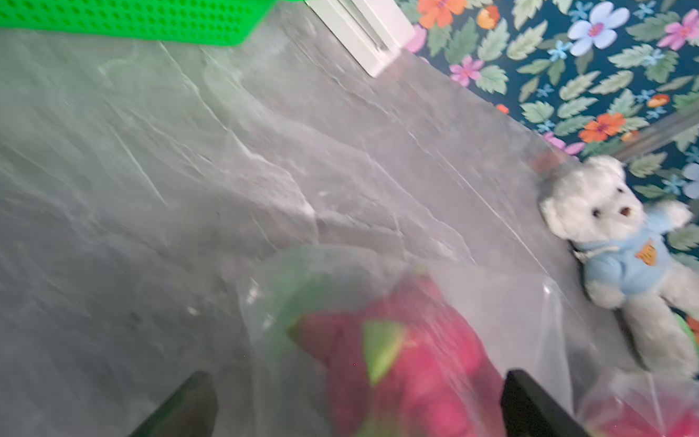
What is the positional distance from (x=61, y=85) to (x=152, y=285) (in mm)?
139

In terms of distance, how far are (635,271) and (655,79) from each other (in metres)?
0.375

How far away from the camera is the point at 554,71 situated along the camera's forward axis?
0.604 metres

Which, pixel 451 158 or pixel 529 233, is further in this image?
pixel 529 233

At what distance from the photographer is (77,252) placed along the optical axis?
0.673ft

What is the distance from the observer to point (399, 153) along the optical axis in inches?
16.05

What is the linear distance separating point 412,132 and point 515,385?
15.00 inches

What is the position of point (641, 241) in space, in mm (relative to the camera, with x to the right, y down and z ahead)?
(436, 31, 506)

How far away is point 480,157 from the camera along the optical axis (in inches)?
20.31

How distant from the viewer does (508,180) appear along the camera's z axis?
1.767ft

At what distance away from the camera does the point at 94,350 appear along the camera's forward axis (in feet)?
0.640

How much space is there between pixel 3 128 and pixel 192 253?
122 mm

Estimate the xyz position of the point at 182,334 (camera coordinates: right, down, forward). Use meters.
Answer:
(-0.097, 0.063, 0.219)

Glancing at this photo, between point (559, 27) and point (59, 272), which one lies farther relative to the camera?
point (559, 27)

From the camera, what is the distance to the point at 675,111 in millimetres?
696

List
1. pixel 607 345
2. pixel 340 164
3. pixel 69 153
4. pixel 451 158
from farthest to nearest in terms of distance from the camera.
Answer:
pixel 607 345 → pixel 451 158 → pixel 340 164 → pixel 69 153

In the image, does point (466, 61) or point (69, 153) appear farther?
point (466, 61)

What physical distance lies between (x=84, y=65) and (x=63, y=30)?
0.024 m

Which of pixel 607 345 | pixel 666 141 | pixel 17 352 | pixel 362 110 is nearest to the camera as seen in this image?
pixel 17 352

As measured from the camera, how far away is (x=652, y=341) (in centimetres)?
52.1

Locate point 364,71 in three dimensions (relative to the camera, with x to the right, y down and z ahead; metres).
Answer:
(0.019, -0.177, 0.436)

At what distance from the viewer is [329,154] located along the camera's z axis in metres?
0.341

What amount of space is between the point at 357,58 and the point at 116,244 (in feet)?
1.087
